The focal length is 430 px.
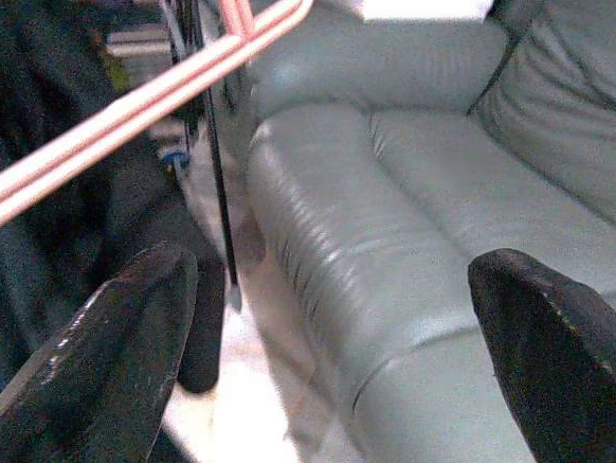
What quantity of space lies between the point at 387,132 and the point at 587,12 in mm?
419

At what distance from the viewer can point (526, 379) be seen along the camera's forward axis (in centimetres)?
8.1

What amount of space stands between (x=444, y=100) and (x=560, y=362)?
38.30 inches

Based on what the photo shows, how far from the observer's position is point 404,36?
0.890 meters

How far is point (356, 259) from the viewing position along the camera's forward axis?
59.8 cm

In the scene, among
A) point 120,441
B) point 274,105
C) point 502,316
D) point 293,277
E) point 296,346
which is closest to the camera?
point 120,441

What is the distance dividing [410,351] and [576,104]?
621 millimetres

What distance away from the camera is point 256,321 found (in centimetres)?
105.8

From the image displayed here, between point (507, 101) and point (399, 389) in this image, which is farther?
point (507, 101)

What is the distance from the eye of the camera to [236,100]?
935mm

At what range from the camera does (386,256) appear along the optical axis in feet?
1.944

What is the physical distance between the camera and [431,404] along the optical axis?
0.450m

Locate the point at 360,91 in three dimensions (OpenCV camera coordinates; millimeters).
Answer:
(107, -286, 890)

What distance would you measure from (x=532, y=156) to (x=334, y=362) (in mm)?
580

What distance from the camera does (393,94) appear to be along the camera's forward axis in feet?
2.998

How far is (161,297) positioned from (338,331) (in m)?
0.517

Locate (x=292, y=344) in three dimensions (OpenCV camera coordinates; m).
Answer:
(-0.037, 0.267, 1.012)

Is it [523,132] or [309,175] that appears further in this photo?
[523,132]

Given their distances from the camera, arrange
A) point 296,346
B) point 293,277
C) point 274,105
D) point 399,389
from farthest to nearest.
point 296,346
point 274,105
point 293,277
point 399,389

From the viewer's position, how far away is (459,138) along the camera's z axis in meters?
0.884

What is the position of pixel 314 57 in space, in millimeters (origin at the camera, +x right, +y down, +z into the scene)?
(13, -334, 833)

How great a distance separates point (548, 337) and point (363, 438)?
52.6 centimetres
